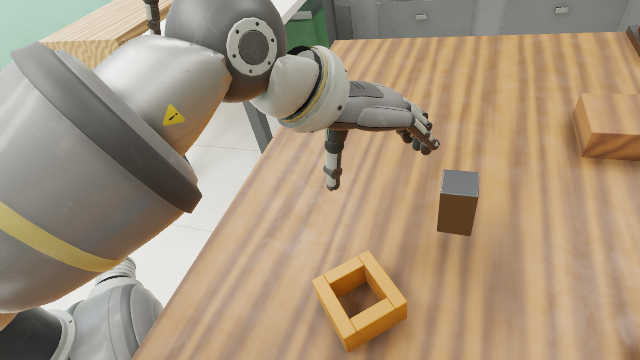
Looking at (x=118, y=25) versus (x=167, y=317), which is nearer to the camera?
(x=167, y=317)

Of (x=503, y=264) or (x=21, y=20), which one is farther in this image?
(x=21, y=20)

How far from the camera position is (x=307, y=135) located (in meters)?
0.873

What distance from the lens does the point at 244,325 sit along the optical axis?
0.549 m

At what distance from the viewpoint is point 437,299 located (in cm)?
52.6

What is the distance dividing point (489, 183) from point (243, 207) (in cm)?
48.3

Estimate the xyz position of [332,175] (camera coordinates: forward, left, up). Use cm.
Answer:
(34.9, -1.2, 0.4)

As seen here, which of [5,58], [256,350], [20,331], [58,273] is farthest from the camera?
[5,58]

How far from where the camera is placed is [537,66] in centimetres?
91.8

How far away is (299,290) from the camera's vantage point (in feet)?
1.888

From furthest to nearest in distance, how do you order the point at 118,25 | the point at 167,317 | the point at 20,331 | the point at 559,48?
1. the point at 118,25
2. the point at 559,48
3. the point at 20,331
4. the point at 167,317

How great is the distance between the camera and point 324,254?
0.617 metres

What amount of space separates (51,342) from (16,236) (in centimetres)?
77.0

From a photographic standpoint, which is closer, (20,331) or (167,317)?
(167,317)

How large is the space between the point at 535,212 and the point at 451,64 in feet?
1.791

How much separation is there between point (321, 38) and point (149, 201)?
8.370 feet

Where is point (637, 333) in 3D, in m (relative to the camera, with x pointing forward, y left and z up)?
(0.451, -0.403, -0.195)

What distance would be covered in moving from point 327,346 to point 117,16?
7.712ft

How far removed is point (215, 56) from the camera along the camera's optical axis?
189 millimetres

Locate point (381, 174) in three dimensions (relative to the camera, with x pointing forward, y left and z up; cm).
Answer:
(73.3, -12.7, 1.1)

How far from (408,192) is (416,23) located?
88.80 inches

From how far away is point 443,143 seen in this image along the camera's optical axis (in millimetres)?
768

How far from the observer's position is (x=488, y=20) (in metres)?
2.409
